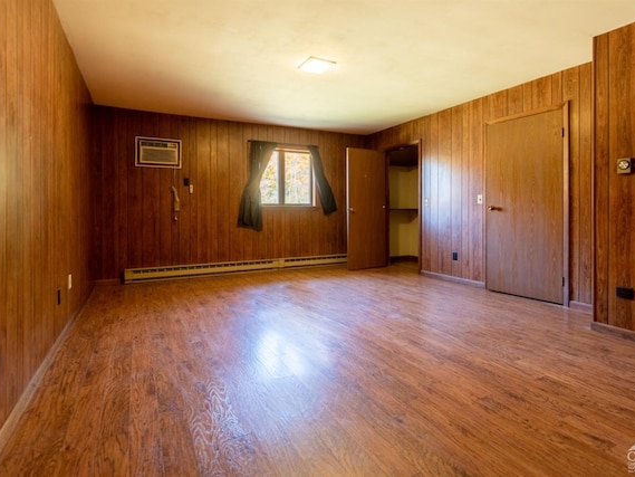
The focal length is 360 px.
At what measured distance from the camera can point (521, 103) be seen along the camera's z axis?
400cm

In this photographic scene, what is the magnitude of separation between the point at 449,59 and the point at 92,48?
3188mm

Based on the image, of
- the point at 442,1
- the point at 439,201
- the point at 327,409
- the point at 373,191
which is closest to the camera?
the point at 327,409

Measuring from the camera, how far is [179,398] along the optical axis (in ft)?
5.79

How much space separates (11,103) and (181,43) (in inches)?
67.3

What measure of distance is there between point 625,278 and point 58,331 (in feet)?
13.7

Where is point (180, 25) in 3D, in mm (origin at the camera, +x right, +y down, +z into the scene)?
(-1039, -1611, 2680)

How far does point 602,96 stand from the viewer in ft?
9.39

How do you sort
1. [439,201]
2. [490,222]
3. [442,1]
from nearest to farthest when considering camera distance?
[442,1] → [490,222] → [439,201]

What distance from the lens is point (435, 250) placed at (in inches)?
208

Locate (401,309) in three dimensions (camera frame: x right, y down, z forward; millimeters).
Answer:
(799, 684, 3429)

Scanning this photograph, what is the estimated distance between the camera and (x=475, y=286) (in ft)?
15.0

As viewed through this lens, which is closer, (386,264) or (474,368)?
(474,368)

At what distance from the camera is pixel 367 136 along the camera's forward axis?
6.72 meters

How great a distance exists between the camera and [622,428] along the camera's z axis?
1.52 meters

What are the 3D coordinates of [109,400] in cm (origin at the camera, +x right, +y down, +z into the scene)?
(-102, 80, 174)

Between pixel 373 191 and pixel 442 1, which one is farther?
pixel 373 191

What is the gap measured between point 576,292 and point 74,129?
4965 mm

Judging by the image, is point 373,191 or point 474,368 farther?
point 373,191

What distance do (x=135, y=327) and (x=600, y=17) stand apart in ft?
14.0

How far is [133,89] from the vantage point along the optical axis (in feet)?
13.3

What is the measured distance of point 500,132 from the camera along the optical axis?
4.20 meters

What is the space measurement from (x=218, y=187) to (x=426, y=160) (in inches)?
125
